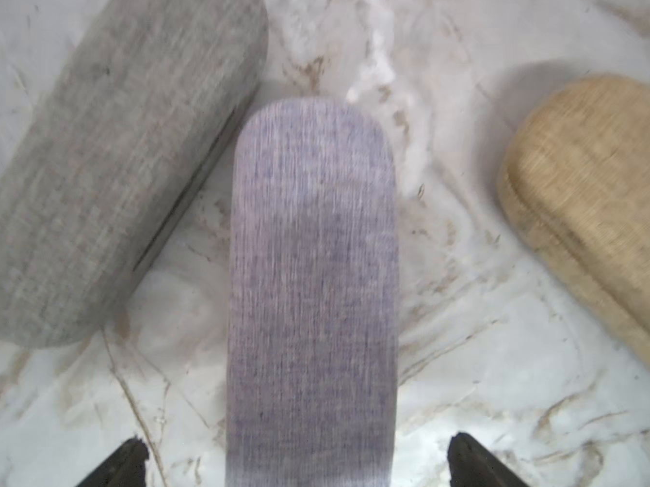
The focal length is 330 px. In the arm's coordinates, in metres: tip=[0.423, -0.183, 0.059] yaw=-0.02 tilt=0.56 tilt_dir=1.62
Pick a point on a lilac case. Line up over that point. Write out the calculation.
Lilac case: pixel (311, 294)
Spot straight below the gripper: (297, 439)
Error right in the picture ≈ 0.005 m
Error up in the picture ≈ 0.043 m
Picture right, in the arm's axes = (cos(yaw), sin(yaw)) = (cos(-0.02), sin(-0.02)) = (1.000, -0.020)
Picture up, in the arm's axes = (-sin(yaw), cos(yaw)) = (0.020, 1.000)
Move = error right · picture right + error up · picture up = 0.005 · (1.000, -0.020) + 0.043 · (0.020, 1.000) = (0.006, 0.043) m
Goal = tip + move = (0.423, -0.183) + (0.006, 0.043) = (0.429, -0.140) m
Distance to move = √(0.006² + 0.043²) = 0.043 m
Lined up before the move (within 0.02 m)? 0.043 ≥ 0.02, so no
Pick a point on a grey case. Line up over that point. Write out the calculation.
Grey case: pixel (117, 168)
Spot straight below the gripper: (297, 439)
Error right in the picture ≈ -0.063 m
Error up in the picture ≈ 0.085 m
Picture right, in the arm's axes = (cos(yaw), sin(yaw)) = (cos(-0.02), sin(-0.02)) = (1.000, -0.020)
Picture up, in the arm's axes = (-sin(yaw), cos(yaw)) = (0.020, 1.000)
Move = error right · picture right + error up · picture up = -0.063 · (1.000, -0.020) + 0.085 · (0.020, 1.000) = (-0.061, 0.086) m
Goal = tip + move = (0.423, -0.183) + (-0.061, 0.086) = (0.362, -0.097) m
Distance to move = √((-0.061)² + 0.086²) = 0.105 m
Lined up before the move (within 0.02 m)? 0.105 ≥ 0.02, so no
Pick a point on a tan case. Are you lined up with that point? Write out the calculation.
Tan case: pixel (631, 228)
Spot straight below the gripper: (297, 439)
Error right in the picture ≈ 0.110 m
Error up in the picture ≈ 0.063 m
Picture right, in the arm's axes = (cos(yaw), sin(yaw)) = (cos(-0.02), sin(-0.02)) = (1.000, -0.020)
Picture up, in the arm's axes = (-sin(yaw), cos(yaw)) = (0.020, 1.000)
Move = error right · picture right + error up · picture up = 0.110 · (1.000, -0.020) + 0.063 · (0.020, 1.000) = (0.111, 0.061) m
Goal = tip + move = (0.423, -0.183) + (0.111, 0.061) = (0.534, -0.122) m
Distance to move = √(0.111² + 0.061²) = 0.127 m
Lined up (within 0.02 m)? 0.127 ≥ 0.02, so no
